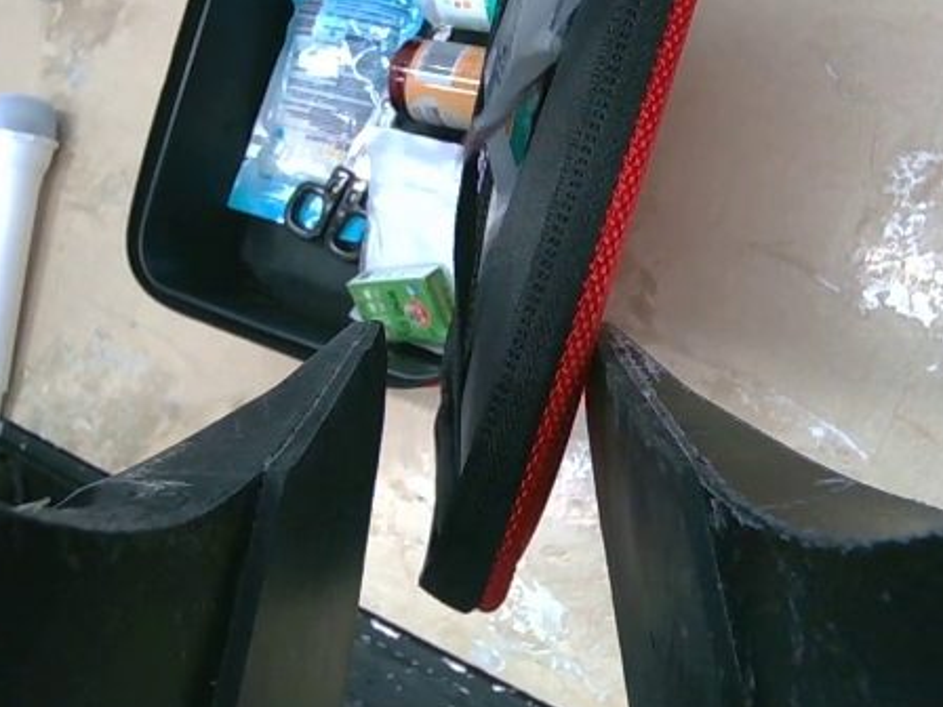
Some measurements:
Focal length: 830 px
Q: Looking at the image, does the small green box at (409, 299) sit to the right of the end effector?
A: nope
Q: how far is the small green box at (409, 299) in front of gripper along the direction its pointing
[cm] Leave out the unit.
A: 15.2
